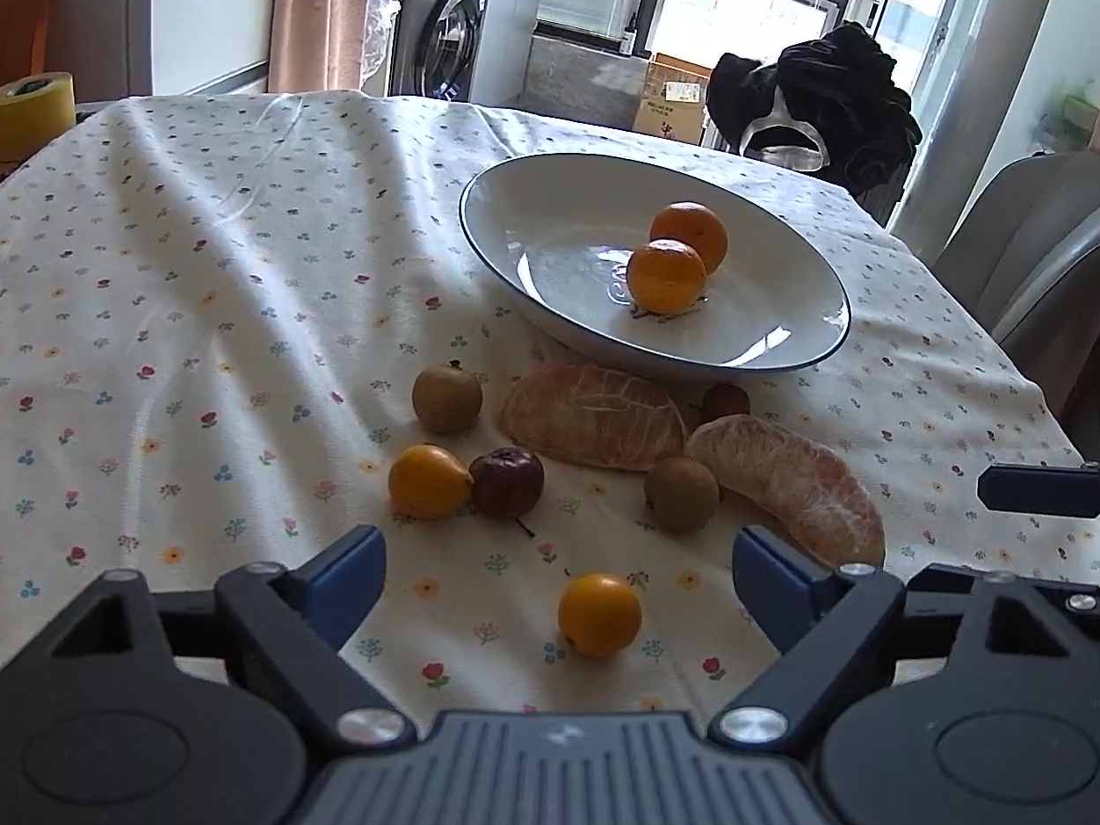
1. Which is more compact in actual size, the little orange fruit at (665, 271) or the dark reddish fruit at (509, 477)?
dark reddish fruit
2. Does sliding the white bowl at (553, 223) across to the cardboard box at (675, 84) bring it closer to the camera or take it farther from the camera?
farther
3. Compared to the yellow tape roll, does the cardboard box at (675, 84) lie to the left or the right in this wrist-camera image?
right
